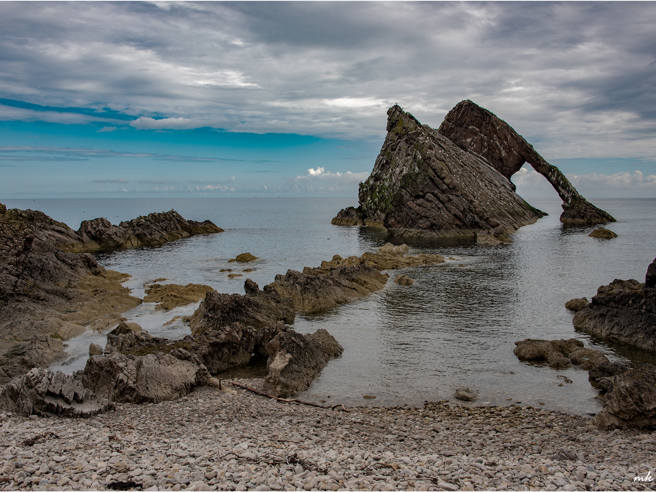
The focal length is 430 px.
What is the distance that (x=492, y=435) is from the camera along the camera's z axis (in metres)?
11.7

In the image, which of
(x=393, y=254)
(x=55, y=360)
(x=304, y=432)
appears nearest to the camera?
(x=304, y=432)

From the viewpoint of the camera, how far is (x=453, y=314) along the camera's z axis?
1011 inches

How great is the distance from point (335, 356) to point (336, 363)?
70cm

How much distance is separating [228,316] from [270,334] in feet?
12.5

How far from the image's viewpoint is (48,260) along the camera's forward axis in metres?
27.5

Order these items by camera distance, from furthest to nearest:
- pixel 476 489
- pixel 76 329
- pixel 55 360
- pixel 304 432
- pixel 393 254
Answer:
pixel 393 254, pixel 76 329, pixel 55 360, pixel 304 432, pixel 476 489

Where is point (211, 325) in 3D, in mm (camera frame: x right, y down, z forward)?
(-5767, 3929, 21386)

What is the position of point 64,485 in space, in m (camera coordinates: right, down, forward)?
(-4.67, 4.25, 7.65)

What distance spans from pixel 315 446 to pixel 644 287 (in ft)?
62.9

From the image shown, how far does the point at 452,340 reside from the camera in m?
21.1

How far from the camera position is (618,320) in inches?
832

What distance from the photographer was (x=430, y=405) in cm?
1424

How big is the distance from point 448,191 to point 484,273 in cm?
3939

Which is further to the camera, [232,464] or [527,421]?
[527,421]

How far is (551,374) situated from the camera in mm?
16976

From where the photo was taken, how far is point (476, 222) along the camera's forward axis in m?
73.5

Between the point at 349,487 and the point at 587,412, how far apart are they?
31.5ft

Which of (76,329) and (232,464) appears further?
(76,329)

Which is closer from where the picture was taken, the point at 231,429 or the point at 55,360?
the point at 231,429

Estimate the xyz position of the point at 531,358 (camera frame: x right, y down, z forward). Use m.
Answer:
(8.63, 4.79, 18.46)

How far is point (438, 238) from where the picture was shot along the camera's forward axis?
2800 inches

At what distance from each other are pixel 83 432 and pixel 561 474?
10607mm
